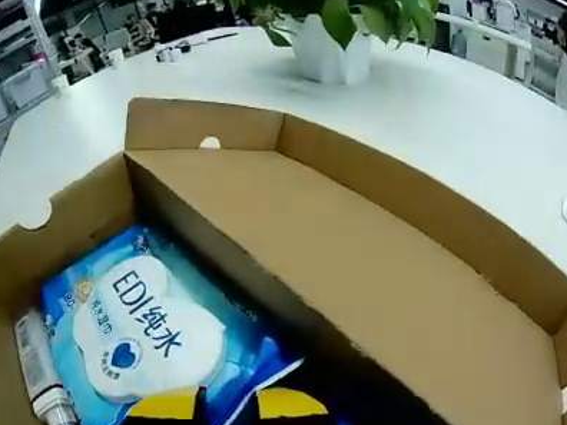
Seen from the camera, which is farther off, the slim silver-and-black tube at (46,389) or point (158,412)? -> the slim silver-and-black tube at (46,389)
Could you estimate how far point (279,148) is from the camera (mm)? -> 288mm
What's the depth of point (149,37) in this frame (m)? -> 4.515m
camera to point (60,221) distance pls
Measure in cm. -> 16.2cm
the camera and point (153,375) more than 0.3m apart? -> no
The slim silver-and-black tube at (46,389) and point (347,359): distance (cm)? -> 16.8cm
